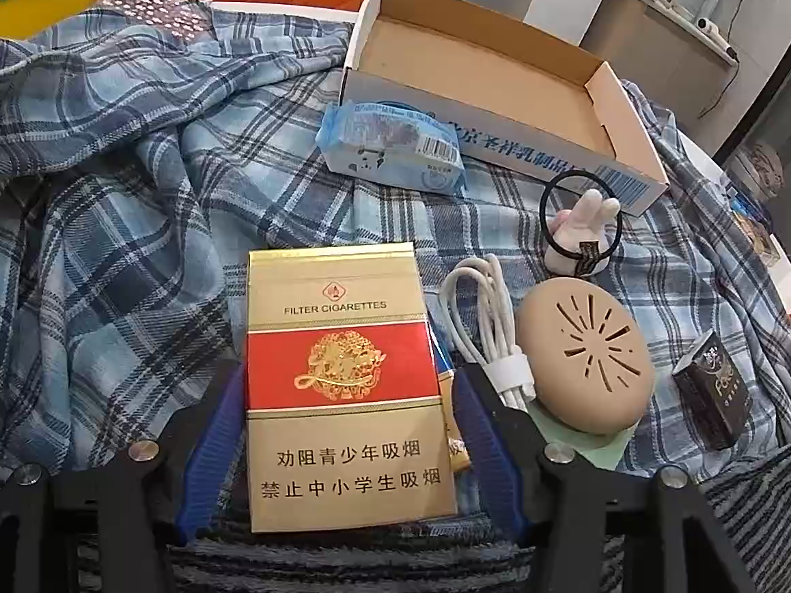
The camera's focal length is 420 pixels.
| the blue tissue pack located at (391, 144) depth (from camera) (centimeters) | 20.6 |
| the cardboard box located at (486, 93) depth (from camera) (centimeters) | 30.2 |
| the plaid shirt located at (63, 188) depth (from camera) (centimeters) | 15.1 |
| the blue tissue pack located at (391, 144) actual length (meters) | 0.076 |
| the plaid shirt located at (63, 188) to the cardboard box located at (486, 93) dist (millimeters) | 297 |
